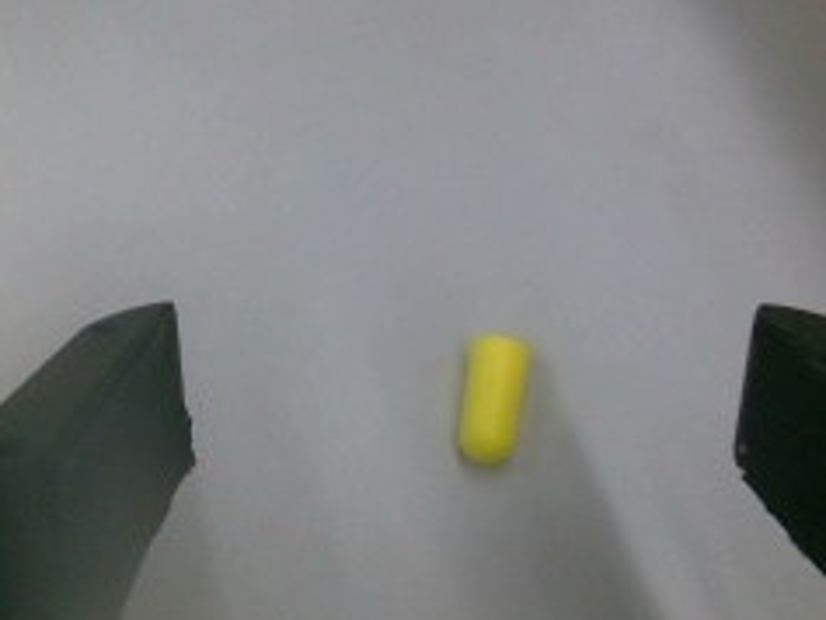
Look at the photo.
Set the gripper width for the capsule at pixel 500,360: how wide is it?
0.4 inches

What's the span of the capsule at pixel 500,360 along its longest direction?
1.0 inches

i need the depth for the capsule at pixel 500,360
5.9 inches

